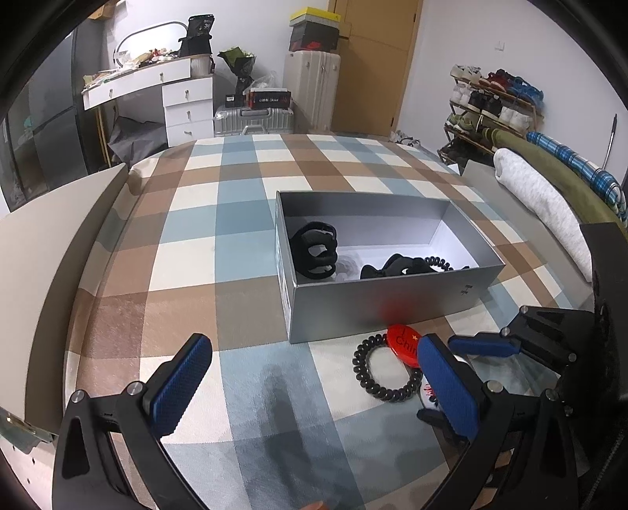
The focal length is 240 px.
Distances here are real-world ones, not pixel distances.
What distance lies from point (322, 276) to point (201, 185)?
0.23m

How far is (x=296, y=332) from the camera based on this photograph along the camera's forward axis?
0.15 m

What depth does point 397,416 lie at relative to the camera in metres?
0.13

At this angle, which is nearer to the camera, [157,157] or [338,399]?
[338,399]

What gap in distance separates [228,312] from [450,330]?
18.8cm

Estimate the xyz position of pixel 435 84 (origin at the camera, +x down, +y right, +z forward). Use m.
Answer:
(-1.594, 1.053, 1.447)

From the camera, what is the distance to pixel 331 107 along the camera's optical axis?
55.28 inches

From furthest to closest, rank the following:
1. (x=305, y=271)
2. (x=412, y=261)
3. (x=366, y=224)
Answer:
1. (x=366, y=224)
2. (x=305, y=271)
3. (x=412, y=261)

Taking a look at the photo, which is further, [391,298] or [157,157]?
[157,157]

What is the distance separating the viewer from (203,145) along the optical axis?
1.372 ft

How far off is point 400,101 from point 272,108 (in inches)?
60.43

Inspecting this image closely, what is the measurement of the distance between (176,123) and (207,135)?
0.25 meters

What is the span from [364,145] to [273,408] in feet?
1.82

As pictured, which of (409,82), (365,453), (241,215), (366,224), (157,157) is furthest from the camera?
(409,82)

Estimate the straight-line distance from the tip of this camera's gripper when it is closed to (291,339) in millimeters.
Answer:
35

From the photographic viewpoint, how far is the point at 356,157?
0.44 metres

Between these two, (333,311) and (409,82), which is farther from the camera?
(409,82)

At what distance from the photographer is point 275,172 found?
1.137 feet

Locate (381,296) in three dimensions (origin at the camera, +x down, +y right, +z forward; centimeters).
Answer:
(1.7, 4.1, 14.3)

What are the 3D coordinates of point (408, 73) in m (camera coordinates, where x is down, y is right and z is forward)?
(-1.916, 0.926, 1.663)

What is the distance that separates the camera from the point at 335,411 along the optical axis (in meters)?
0.13

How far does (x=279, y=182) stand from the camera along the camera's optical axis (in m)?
0.32

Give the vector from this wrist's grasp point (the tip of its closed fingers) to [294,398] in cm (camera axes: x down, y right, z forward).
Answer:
(4.8, -1.2, 0.7)

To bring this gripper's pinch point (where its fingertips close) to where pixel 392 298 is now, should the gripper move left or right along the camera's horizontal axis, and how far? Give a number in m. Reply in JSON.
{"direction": "right", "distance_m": 0.051}

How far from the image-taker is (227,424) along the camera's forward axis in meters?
0.12

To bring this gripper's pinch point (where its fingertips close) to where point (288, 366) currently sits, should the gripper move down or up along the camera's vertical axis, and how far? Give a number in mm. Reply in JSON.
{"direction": "down", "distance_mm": 31}

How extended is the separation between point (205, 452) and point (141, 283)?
0.15 m
